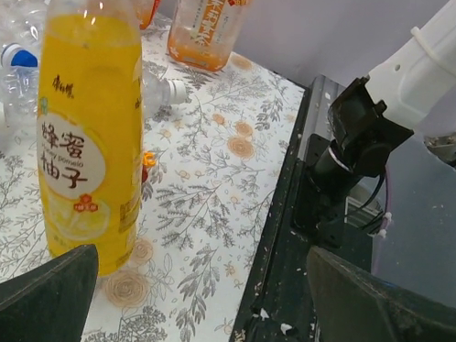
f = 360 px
Would someone who claims the yellow bottle located at (90, 102) lies right of the image centre be mistaken?
yes
Starting at the yellow bottle located at (90, 102) in the picture, which horizontal direction leads toward the white cap located at (178, 86), right or left?
right
